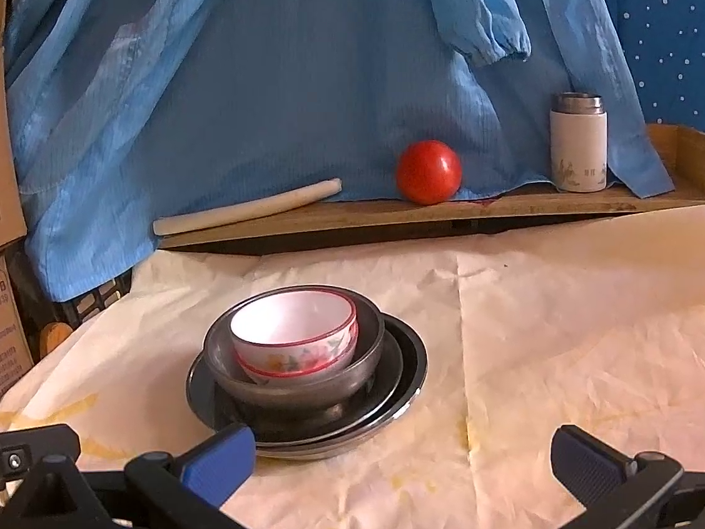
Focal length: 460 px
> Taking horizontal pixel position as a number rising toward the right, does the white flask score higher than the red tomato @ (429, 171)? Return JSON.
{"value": "yes"}
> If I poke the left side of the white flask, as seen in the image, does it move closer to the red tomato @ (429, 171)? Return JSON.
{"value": "no"}
